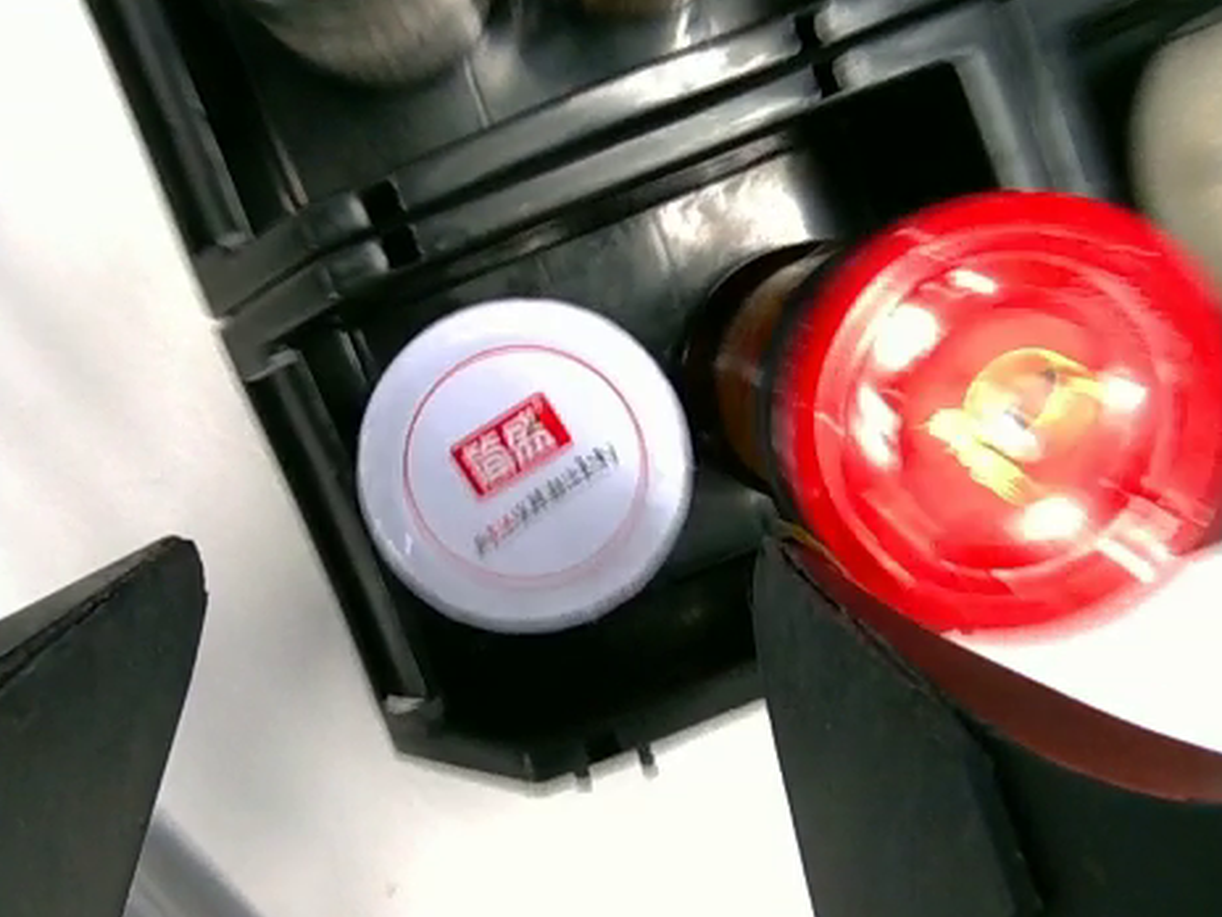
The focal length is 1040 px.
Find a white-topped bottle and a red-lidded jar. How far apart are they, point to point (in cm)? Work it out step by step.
White-topped bottle: at (525, 462), depth ≈ 18.2 cm
Red-lidded jar: at (1020, 409), depth ≈ 14.6 cm
Offset in the image plane ≈ 7.1 cm
Depth offset = 18.2 − 14.6 = 3.6 cm
Distance = √(offset in the image plane² + depth offset²) = √(7.1² + 3.6²) = 8.0 cm
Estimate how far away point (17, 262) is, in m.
0.285
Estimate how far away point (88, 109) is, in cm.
27.9
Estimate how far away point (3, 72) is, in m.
0.278
